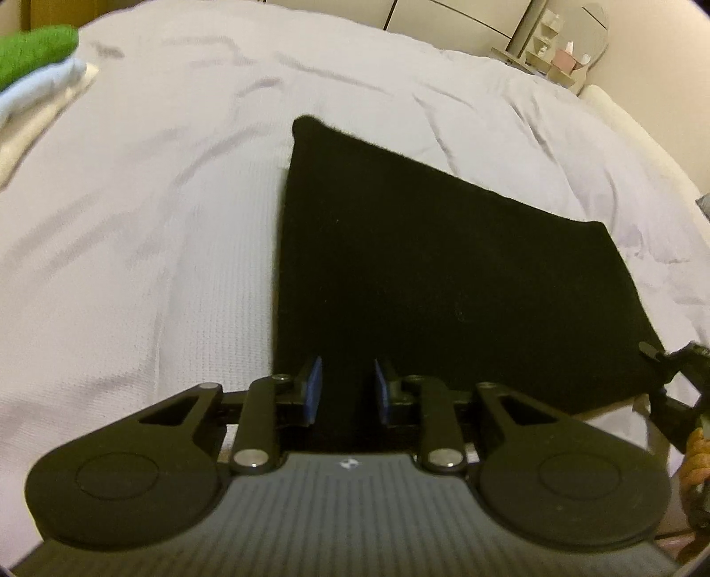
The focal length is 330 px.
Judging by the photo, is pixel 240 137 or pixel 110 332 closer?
pixel 110 332

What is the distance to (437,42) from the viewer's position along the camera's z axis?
1.515m

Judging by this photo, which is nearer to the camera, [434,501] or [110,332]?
[434,501]

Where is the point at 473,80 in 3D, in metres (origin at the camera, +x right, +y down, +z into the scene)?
(0.342, -0.564, 0.737)

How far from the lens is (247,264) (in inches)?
8.04

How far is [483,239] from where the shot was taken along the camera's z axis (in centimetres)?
23.7

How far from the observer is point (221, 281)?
191 mm

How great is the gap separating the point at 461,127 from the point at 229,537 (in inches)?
23.86

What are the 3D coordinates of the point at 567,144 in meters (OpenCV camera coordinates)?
(0.486, -0.316, 0.571)

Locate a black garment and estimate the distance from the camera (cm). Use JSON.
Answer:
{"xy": [435, 275], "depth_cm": 20.2}

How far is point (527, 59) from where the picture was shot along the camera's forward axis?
145.1 cm

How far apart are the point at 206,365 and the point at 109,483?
119mm

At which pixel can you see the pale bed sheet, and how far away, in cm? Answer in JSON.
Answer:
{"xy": [155, 200], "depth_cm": 21.4}

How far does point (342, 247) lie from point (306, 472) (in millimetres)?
151

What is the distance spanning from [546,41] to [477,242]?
2062 mm

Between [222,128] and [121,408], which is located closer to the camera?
[121,408]

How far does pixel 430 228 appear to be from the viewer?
22.7cm

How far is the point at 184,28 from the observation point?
41.2 centimetres

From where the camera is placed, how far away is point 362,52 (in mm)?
603
